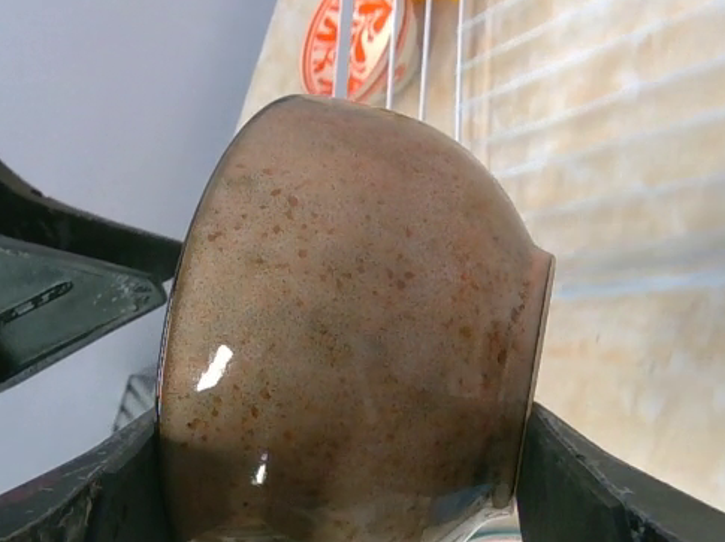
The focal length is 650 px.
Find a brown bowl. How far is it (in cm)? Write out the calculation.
Pixel: (363, 279)
Endpoints: (166, 325), (533, 386)
Size in pixels = √((533 − 166)² + (386 − 325)²) = 372 px
Real size ≈ 7.0 cm
Distance = focal length × real size ÷ size in pixels = 650 × 7.0 ÷ 372 = 12.2 cm
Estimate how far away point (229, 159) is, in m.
0.12
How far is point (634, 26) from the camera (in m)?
0.38
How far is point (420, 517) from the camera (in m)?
0.12
